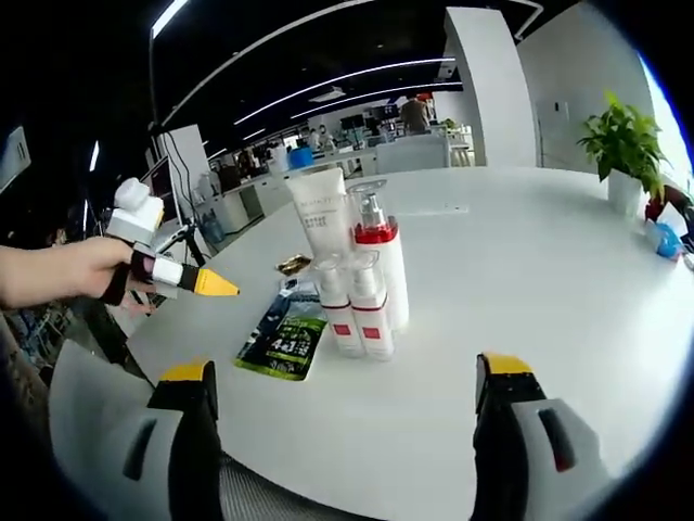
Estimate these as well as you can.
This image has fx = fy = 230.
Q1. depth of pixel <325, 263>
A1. 19.3 cm.

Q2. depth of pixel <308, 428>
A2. 17.0 cm.

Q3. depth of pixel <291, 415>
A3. 18.5 cm.

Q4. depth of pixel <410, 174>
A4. 97.0 cm.

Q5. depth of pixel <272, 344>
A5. 27.3 cm.

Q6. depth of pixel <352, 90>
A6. 447.7 cm.

